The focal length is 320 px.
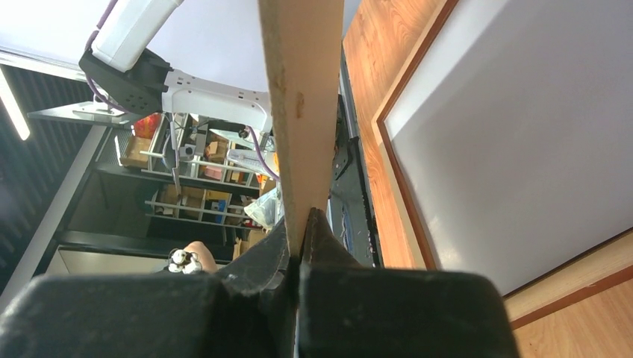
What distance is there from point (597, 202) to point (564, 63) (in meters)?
0.111

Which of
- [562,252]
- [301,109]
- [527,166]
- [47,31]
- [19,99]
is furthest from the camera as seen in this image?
[19,99]

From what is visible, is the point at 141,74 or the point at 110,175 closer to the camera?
the point at 141,74

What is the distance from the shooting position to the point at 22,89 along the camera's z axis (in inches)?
125.54

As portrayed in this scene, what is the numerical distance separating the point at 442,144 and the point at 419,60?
0.139 meters

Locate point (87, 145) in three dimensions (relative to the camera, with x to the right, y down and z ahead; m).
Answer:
(-2.891, -0.413, 4.061)

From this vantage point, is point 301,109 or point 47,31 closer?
point 301,109

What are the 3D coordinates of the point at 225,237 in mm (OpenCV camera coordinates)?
(-1360, 928, 4922)

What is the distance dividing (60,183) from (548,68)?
4.839 meters

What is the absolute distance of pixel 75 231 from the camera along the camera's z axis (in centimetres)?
395.5

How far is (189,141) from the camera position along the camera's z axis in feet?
3.382

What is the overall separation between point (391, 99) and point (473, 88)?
0.155 meters

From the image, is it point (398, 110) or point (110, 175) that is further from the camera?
point (110, 175)

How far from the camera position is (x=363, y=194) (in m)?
0.530

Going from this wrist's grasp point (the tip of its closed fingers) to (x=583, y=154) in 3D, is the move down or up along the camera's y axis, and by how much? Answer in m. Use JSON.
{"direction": "up", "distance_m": 0.034}

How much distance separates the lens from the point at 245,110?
58.2cm

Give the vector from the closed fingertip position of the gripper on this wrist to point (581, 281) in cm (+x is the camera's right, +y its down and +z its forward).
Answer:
(17.4, 4.7, 4.9)

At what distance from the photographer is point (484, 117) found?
309mm

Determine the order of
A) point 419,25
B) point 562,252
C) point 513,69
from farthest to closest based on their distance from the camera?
1. point 419,25
2. point 513,69
3. point 562,252

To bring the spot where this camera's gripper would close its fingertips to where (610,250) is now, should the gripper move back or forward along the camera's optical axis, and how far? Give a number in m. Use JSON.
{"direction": "forward", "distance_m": 0.036}

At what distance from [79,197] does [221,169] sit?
1.750 metres

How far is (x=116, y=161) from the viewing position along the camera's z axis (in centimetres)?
415.9

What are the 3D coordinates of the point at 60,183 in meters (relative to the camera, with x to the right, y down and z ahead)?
(-3.055, 0.070, 3.820)

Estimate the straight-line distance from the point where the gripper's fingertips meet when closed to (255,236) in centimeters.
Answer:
475.7

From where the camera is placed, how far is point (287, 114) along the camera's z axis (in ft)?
0.248

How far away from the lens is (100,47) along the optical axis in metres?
0.452

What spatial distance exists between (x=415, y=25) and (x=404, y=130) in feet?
0.521
